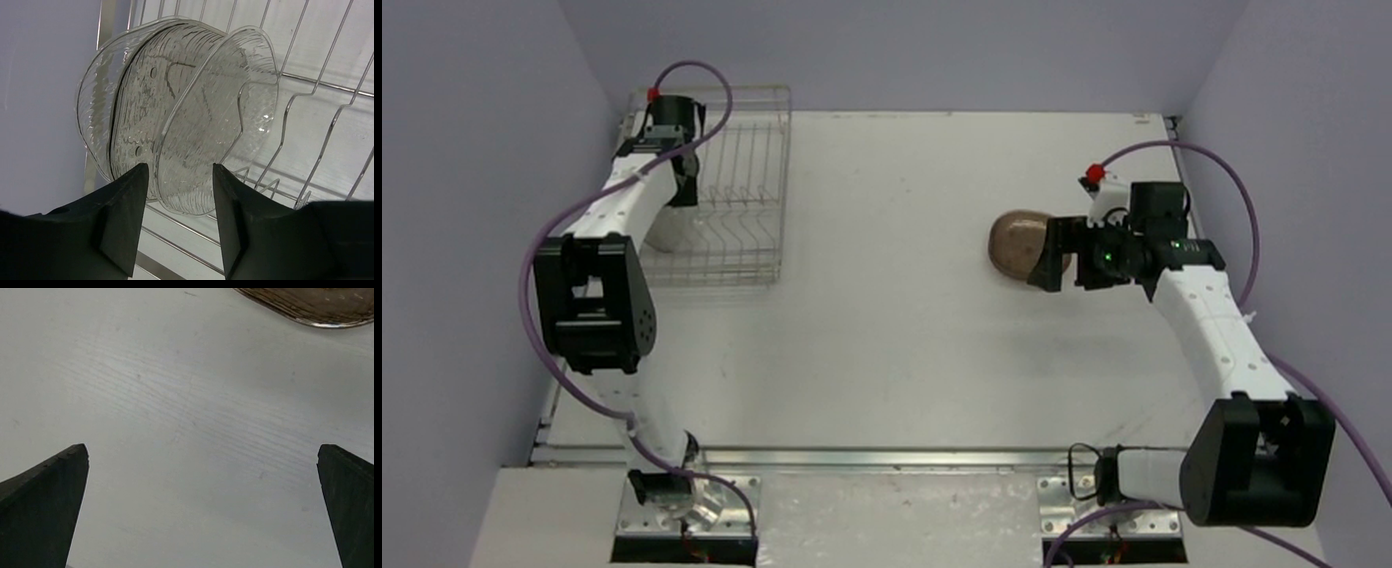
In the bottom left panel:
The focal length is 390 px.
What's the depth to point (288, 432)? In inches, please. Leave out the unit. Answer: 10.9
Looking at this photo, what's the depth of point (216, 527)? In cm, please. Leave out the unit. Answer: 31.4
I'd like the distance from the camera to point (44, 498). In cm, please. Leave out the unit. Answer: 11.4
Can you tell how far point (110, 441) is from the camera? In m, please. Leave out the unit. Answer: 0.333
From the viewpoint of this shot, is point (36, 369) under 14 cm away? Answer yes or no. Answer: No.
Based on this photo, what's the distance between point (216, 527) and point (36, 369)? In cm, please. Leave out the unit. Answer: 20.6
